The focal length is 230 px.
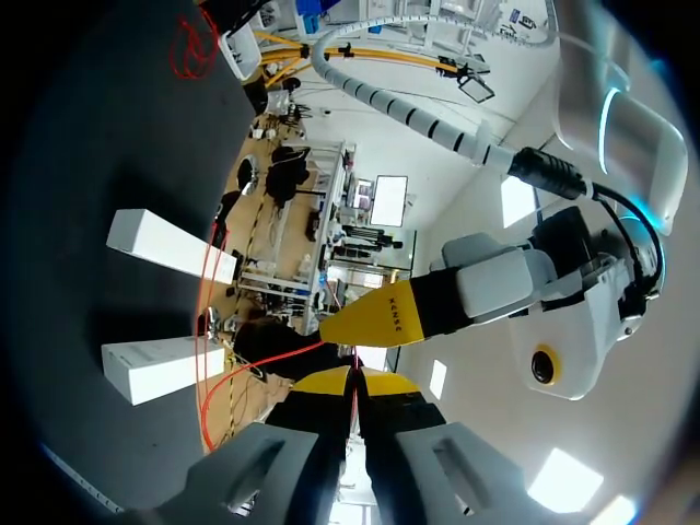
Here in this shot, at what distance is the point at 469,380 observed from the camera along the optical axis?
238.4 cm

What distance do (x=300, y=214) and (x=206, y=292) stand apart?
231.6cm

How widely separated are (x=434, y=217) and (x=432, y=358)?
10.661ft

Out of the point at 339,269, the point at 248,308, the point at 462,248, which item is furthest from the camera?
the point at 339,269

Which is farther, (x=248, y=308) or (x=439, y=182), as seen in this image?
(x=439, y=182)

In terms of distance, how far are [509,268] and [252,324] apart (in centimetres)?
169.9

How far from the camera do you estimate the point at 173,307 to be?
39.0 cm

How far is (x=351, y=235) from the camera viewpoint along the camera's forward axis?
4215mm

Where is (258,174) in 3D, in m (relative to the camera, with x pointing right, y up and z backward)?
(-0.946, 0.909, -1.978)

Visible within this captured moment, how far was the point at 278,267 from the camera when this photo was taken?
9.896ft

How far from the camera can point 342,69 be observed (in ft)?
5.441

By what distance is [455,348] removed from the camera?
3.071 metres

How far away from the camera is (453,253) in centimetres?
10.3

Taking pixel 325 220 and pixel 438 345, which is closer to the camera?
pixel 325 220

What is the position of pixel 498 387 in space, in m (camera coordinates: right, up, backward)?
(1.433, -1.207, -1.764)

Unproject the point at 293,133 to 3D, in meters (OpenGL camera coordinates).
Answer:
(-0.769, 1.658, -2.442)

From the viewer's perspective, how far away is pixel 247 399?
222.3 centimetres

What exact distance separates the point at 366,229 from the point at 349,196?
1.874 metres

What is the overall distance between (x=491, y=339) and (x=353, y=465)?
4.346m

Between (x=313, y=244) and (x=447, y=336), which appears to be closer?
(x=447, y=336)

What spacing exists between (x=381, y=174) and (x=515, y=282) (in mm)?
4078

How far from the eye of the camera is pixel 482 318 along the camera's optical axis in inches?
3.25

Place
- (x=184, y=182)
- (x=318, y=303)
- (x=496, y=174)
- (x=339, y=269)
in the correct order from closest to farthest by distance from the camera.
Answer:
(x=184, y=182)
(x=318, y=303)
(x=496, y=174)
(x=339, y=269)
